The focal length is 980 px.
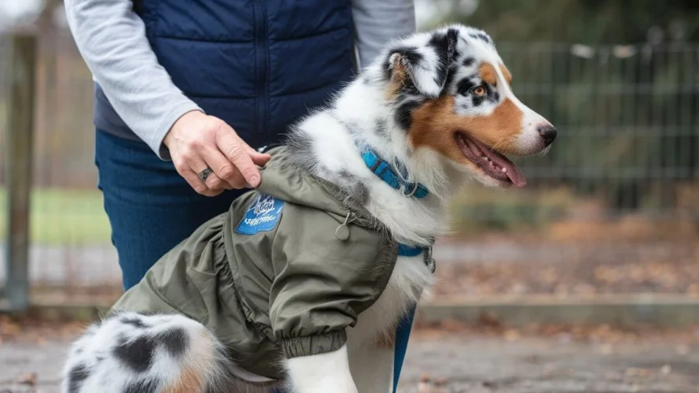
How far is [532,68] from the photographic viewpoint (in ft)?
30.0

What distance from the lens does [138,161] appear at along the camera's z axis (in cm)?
333

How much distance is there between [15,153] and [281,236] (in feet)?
19.1

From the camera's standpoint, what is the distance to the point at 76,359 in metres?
2.98

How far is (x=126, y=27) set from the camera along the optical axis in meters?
3.07

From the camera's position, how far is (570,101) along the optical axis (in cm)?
946

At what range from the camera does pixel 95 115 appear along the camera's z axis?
3.47 metres

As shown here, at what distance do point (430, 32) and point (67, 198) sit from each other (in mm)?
6551

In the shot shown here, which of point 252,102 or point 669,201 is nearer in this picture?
point 252,102

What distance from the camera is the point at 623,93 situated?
9.24 metres

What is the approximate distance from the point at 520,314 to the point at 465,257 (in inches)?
83.0

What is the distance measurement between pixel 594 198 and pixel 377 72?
685cm

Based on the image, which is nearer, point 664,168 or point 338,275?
point 338,275

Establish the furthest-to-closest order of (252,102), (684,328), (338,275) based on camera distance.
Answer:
1. (684,328)
2. (252,102)
3. (338,275)

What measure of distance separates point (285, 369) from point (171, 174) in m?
0.82

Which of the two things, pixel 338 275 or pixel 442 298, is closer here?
pixel 338 275

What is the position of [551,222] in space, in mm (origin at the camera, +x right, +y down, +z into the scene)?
(2239, 288, 10928)

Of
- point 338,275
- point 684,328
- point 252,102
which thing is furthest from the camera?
point 684,328

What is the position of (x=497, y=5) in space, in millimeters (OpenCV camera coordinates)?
(1908, -2467, 12729)

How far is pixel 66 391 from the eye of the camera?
296 cm

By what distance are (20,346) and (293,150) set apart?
16.4ft

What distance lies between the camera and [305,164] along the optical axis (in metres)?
2.95

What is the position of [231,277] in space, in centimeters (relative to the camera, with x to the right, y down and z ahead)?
(-36, 25, 297)
